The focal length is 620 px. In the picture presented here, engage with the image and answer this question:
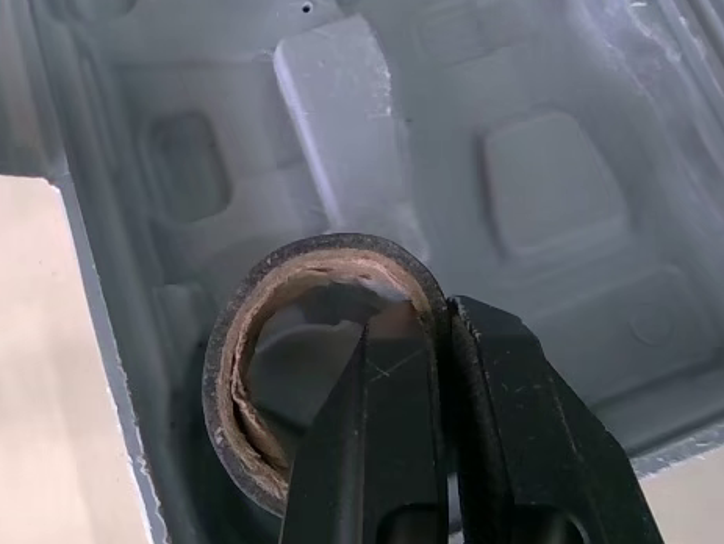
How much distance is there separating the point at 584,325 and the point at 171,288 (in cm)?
7.8

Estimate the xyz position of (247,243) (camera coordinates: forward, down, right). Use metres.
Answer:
(0.119, -0.006, -0.022)

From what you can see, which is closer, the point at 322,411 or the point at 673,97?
the point at 322,411

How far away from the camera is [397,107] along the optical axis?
11.8 cm

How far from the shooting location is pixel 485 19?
133 mm

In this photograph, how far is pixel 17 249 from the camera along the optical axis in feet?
0.41

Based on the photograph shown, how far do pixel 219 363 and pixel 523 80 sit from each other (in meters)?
0.08

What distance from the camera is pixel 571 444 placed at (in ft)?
0.21

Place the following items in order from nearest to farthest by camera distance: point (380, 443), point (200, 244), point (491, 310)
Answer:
point (380, 443) < point (491, 310) < point (200, 244)

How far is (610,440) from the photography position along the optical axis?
6.5 centimetres

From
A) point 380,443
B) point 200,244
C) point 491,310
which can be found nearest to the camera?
point 380,443

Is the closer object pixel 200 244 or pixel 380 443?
pixel 380 443

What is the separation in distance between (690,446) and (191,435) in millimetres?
82

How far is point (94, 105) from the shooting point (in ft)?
0.39

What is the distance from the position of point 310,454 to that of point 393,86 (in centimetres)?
7.6

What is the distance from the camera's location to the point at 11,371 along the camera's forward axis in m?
0.12

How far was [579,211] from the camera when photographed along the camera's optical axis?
0.391 feet

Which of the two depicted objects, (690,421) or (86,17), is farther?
(86,17)

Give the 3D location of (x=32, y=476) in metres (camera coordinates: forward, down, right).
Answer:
(0.117, 0.038, -0.062)

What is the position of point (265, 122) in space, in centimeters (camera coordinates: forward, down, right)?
(12.4, -3.0, -1.9)

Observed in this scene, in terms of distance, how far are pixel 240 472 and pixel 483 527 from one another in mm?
44

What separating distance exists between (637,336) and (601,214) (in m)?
0.02

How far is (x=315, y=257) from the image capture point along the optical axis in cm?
10.1
